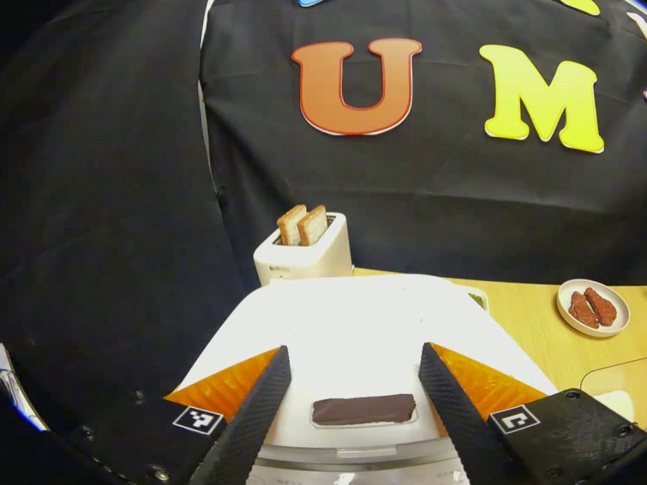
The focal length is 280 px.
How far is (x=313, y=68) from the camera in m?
0.564

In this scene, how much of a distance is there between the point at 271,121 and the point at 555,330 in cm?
84.8

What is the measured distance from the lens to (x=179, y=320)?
2.392ft

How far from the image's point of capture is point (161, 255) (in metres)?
0.661

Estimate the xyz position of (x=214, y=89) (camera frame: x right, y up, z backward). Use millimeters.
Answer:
(-330, 485, -624)

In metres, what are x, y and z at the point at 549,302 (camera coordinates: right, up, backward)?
(0.492, -0.155, -0.439)

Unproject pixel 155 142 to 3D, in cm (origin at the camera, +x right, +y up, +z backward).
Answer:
(-44.9, 28.6, -57.1)

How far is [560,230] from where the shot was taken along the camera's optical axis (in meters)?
0.514

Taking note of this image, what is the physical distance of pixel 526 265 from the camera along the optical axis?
592 millimetres

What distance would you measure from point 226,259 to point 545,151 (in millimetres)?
960

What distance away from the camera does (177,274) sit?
70.9 cm

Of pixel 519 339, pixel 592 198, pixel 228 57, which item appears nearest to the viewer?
pixel 519 339

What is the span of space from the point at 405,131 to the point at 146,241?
2.360ft

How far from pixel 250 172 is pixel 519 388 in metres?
0.766

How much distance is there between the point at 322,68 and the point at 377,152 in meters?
0.293

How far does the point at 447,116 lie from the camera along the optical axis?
51.8 cm

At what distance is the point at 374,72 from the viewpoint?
0.530 meters

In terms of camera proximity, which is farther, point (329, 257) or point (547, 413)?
point (329, 257)

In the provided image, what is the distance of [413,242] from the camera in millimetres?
665

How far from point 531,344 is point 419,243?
393 millimetres

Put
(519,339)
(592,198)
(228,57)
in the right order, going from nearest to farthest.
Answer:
(519,339), (592,198), (228,57)

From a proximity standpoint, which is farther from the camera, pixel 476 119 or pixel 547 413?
pixel 476 119

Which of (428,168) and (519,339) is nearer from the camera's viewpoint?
(519,339)
